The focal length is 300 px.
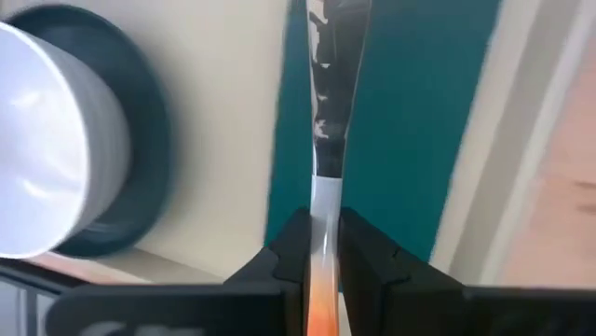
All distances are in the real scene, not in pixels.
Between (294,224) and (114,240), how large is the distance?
216mm

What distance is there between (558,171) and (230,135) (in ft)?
0.746

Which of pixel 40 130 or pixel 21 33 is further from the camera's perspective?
pixel 40 130

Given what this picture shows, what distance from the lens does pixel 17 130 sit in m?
0.234

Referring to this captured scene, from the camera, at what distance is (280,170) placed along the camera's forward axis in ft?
0.731

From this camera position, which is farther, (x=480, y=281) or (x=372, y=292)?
(x=480, y=281)

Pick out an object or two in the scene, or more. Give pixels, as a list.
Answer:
- knife (328, 122)

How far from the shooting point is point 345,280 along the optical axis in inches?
3.68

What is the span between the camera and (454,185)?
0.667 feet

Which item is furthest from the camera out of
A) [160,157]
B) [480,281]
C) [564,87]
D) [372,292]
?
[160,157]

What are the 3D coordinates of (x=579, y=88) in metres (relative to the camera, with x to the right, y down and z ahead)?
(0.170, -0.047, 0.178)

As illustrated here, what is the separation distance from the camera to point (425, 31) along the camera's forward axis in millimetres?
185

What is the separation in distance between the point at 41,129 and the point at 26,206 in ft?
0.204

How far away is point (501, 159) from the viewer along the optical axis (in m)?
0.192

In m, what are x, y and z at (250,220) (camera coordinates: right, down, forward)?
(-0.038, 0.044, 0.247)

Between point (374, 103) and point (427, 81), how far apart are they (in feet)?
0.115

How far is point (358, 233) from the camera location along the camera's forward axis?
3.17 inches

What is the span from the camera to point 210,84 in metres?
0.236
